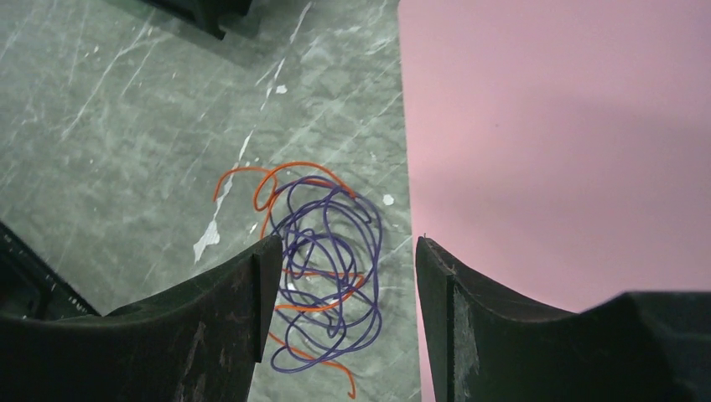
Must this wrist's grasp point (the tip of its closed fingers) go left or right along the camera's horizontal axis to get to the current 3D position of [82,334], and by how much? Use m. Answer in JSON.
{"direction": "left", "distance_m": 0.028}

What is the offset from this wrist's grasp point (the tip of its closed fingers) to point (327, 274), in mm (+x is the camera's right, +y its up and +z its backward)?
(-18, -33, -100)

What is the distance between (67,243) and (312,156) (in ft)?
0.897

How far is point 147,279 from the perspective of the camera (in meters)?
0.308

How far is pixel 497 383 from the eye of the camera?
0.061 m

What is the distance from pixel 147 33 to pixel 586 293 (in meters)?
0.377

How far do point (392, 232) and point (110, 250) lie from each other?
0.863ft

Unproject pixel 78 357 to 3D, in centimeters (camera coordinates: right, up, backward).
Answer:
(-3.7, -2.1, -4.7)

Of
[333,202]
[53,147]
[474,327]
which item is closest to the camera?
[474,327]

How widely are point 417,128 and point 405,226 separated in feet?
0.203

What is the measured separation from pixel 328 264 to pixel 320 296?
2.4cm

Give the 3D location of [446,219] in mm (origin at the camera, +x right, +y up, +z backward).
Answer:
(51, -12, -220)

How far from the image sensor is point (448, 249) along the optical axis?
22.0cm

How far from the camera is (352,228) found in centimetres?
24.3

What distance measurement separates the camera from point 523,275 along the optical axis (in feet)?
0.673

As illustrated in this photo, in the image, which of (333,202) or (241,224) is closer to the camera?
(333,202)

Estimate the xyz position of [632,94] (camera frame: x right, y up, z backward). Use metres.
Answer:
(0.141, 0.055, -0.187)

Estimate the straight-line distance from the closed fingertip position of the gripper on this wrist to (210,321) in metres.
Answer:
0.075

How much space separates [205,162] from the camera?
0.286 meters

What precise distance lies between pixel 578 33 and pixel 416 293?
0.174m

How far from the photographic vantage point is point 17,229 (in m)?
0.372

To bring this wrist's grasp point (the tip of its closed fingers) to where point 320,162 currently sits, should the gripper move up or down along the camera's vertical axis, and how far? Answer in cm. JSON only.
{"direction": "up", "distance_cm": 4.4}

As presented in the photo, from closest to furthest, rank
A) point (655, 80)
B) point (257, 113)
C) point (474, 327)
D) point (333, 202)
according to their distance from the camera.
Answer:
1. point (474, 327)
2. point (655, 80)
3. point (333, 202)
4. point (257, 113)

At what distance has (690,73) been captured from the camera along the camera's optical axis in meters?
0.179

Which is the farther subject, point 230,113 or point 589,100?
point 230,113

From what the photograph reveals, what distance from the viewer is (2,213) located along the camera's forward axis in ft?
1.248

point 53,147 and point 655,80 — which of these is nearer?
point 655,80
